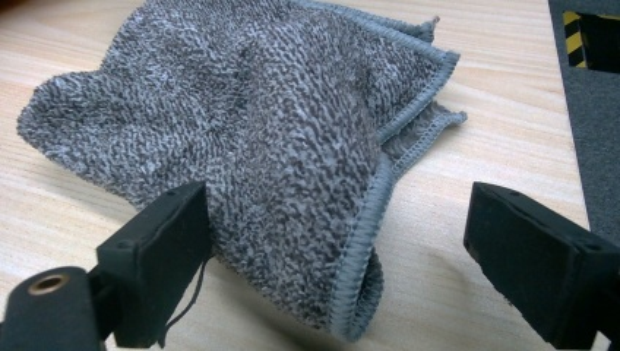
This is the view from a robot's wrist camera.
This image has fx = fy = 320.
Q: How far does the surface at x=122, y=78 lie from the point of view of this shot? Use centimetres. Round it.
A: 11 centimetres
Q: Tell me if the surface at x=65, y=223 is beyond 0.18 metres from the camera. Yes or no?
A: No
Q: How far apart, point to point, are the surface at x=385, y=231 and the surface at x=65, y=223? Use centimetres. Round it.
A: 12 centimetres
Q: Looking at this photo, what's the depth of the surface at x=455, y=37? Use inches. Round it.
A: 7 inches
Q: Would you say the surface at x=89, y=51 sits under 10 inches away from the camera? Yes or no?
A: Yes
